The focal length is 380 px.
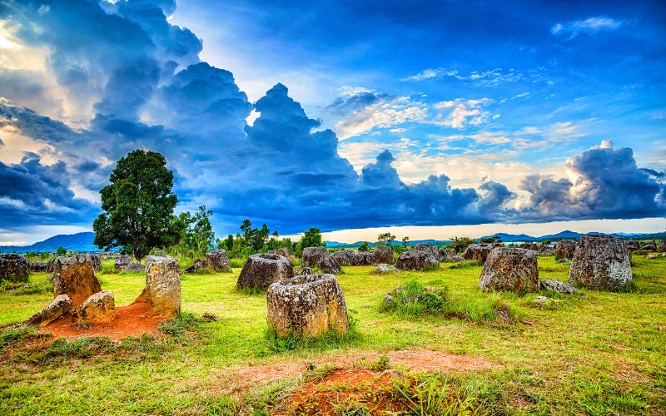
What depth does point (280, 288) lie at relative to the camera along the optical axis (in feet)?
27.3

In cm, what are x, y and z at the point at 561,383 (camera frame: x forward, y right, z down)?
(531, 318, 244)

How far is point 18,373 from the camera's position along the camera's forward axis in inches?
252

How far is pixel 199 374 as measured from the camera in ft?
21.0

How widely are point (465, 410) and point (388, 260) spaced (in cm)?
2623

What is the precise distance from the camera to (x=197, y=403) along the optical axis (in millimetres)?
4996

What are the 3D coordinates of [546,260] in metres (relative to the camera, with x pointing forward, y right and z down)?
(29.70, 16.62, 4.05)

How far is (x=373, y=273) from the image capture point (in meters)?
23.2

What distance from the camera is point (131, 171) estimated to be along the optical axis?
38250 mm

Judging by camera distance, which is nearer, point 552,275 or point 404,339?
point 404,339

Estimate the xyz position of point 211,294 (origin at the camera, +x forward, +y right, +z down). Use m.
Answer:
(16.14, -5.12, 3.68)

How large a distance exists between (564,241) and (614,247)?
19607 millimetres

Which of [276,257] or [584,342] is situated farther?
[276,257]

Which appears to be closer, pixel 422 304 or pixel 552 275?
pixel 422 304

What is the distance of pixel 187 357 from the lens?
24.9 ft

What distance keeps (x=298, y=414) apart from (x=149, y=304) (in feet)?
22.5

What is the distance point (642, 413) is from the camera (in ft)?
15.0

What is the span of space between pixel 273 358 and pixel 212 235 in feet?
154

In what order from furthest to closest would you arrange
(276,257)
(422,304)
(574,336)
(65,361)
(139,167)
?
(139,167)
(276,257)
(422,304)
(574,336)
(65,361)

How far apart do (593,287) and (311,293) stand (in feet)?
37.7

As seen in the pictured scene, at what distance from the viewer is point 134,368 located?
270 inches

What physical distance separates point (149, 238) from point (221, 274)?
15.9m

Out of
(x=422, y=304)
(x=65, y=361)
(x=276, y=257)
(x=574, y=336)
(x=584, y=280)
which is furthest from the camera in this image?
(x=276, y=257)
